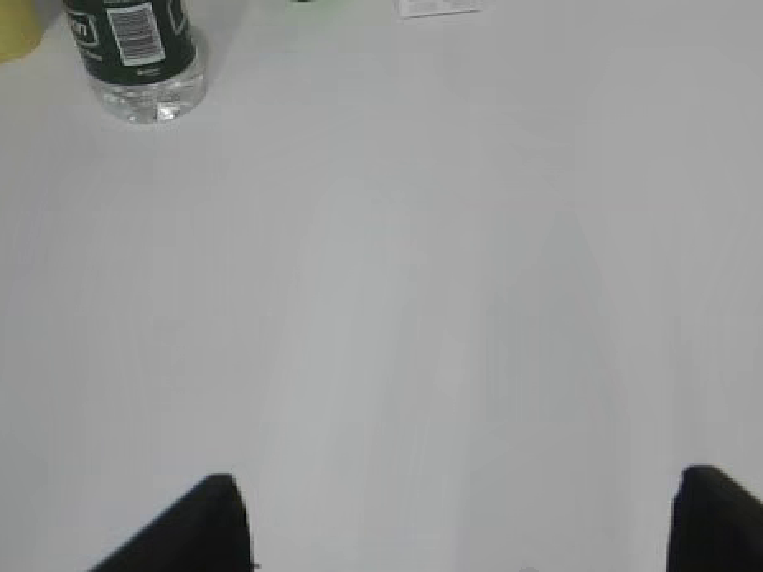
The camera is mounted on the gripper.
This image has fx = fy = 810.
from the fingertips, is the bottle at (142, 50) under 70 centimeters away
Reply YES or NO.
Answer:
YES.
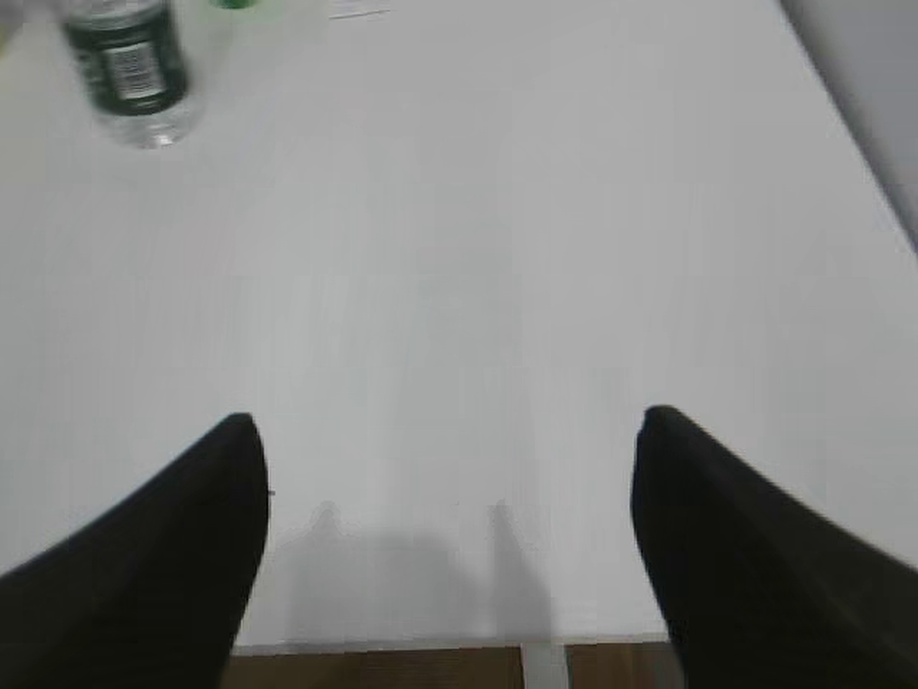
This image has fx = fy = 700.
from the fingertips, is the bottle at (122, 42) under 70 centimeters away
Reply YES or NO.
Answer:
YES.
